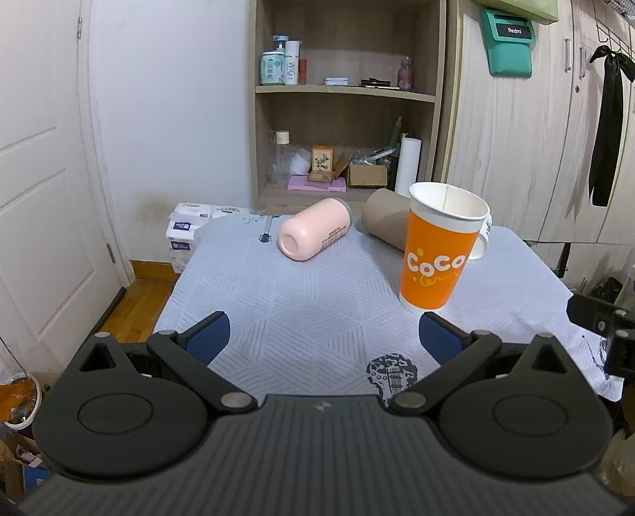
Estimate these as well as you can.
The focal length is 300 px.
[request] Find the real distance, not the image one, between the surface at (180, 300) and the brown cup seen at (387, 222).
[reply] 297mm
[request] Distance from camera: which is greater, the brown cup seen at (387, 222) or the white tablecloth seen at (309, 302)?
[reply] The brown cup
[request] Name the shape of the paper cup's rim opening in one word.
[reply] round
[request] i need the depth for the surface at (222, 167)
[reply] 1120mm
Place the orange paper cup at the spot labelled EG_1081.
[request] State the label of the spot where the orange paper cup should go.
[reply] EG_1081
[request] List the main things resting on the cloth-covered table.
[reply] pink tumbler, brown cup, orange and white paper cup, white cup
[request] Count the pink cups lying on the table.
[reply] one
